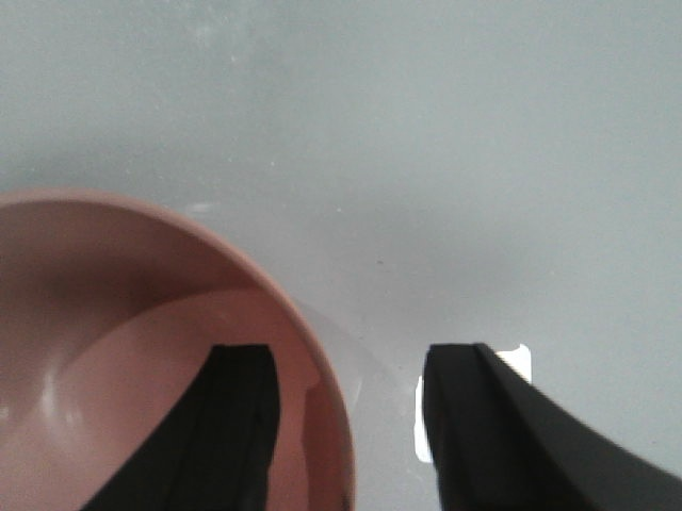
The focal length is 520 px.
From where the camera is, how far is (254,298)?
6.89 inches

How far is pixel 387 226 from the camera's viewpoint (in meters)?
0.18

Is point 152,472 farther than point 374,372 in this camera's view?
No

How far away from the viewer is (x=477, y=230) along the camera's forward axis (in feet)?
0.59

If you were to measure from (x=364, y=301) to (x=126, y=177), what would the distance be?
95 mm

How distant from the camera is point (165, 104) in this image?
185 millimetres

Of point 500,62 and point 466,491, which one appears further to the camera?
point 500,62

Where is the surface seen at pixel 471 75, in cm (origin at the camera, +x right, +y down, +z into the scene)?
(4.5, -5.7, 17.9)

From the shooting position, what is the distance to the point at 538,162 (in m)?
0.18

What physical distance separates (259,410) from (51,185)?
13.9 cm

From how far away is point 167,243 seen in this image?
150 mm

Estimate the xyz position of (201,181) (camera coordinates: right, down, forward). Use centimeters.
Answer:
(-4.8, -2.2, 18.5)

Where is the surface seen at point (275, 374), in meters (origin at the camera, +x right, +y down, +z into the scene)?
(-0.013, 0.027, 0.110)

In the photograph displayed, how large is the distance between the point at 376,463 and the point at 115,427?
0.09m

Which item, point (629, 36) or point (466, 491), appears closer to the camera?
point (466, 491)

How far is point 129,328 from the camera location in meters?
0.18

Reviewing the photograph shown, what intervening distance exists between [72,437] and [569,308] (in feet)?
0.57

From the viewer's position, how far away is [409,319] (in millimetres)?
182

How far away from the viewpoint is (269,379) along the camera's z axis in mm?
104

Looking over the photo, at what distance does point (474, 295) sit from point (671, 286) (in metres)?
0.07
